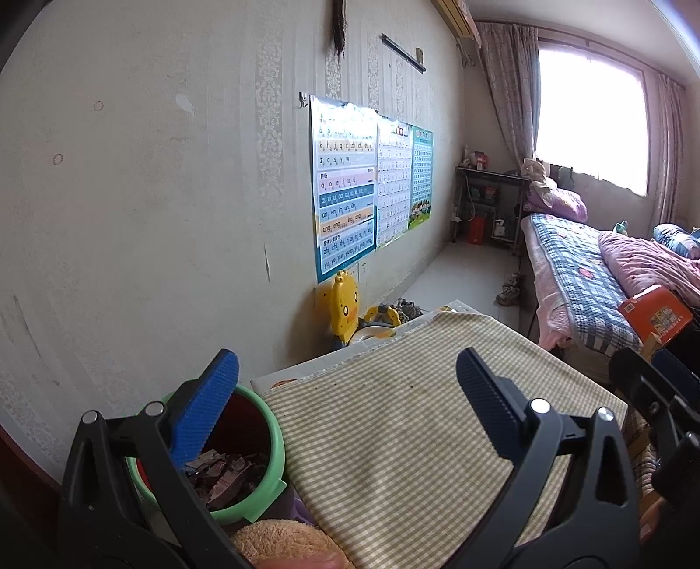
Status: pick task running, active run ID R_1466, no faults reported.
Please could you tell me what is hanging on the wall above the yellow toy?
Colourful printed charts
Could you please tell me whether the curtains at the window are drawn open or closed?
The curtains are drawn open.
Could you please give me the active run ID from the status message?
R_1466
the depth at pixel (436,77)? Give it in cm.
roughly 140.9 cm
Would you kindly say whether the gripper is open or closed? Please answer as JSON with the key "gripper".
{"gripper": "open"}
